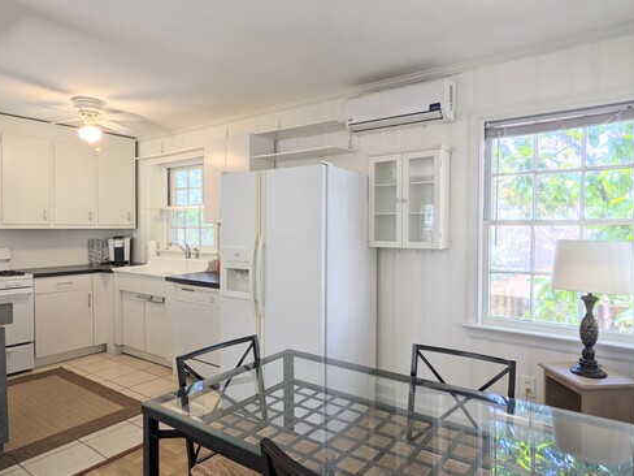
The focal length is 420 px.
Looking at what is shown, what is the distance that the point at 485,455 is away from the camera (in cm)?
125

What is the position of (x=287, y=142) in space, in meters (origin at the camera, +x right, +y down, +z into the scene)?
(-0.27, -0.87, 3.83)

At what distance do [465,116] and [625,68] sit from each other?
34.6 inches

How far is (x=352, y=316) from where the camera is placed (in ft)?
9.65

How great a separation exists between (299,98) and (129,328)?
2858 millimetres

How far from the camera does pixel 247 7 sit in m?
2.09

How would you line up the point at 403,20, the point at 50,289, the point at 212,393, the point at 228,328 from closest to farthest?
the point at 212,393, the point at 403,20, the point at 228,328, the point at 50,289

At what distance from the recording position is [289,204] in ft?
9.25

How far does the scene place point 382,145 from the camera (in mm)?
3164

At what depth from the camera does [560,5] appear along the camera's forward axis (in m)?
2.05

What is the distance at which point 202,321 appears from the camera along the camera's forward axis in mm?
3579

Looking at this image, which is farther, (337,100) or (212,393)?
(337,100)

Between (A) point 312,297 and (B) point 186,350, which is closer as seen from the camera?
(A) point 312,297

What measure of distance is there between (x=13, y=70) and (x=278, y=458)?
327 centimetres

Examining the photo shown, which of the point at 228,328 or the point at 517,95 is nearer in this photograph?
the point at 517,95

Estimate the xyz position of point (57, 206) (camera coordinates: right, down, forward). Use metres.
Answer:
(-2.66, -0.33, 4.34)

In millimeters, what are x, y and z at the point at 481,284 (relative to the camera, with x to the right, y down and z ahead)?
(1091, 306, 2750)

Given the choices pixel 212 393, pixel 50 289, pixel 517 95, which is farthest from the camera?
pixel 50 289

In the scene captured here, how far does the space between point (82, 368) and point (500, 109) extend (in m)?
4.18

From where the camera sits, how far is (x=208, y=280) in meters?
3.59

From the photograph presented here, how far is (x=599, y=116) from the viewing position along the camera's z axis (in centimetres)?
237

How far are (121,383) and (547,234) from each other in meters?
3.53

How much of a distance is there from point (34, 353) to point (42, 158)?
189 cm
